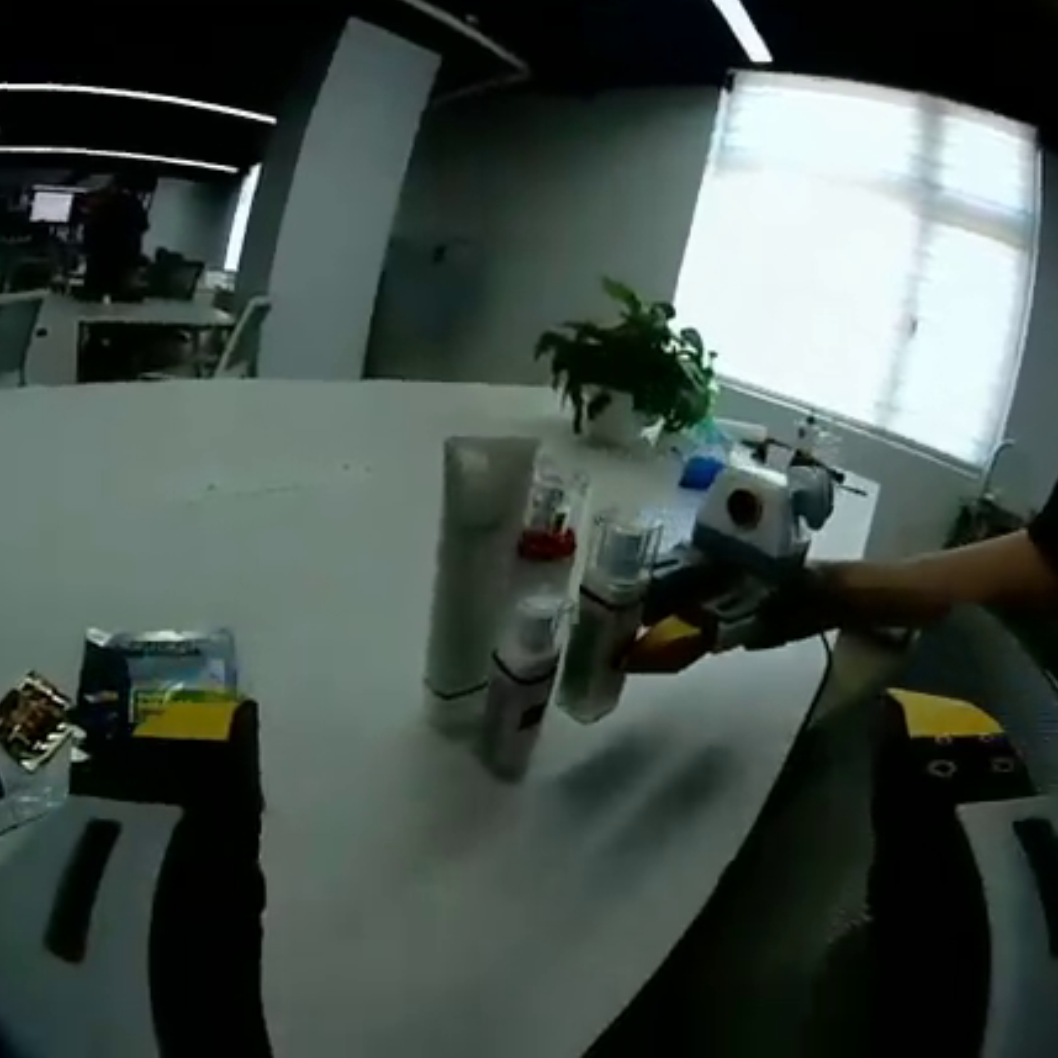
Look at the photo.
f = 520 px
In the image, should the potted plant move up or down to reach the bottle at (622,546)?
Down.
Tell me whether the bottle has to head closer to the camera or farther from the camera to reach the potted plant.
Farther.
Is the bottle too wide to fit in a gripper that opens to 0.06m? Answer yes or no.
No.
